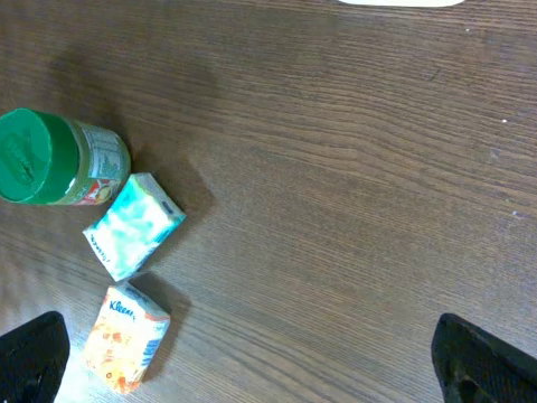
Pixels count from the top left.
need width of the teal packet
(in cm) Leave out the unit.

4.6

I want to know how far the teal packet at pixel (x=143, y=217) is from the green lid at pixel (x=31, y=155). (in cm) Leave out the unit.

8.6

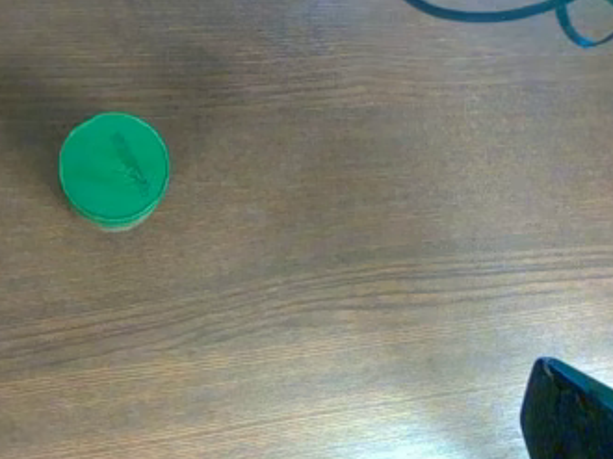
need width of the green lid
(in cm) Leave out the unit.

6.4

